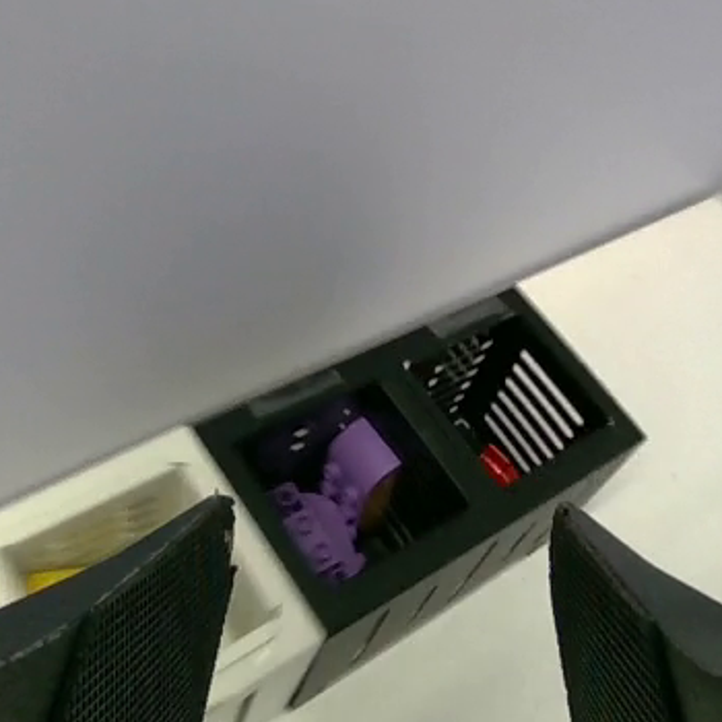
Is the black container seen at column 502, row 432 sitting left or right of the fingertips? Right
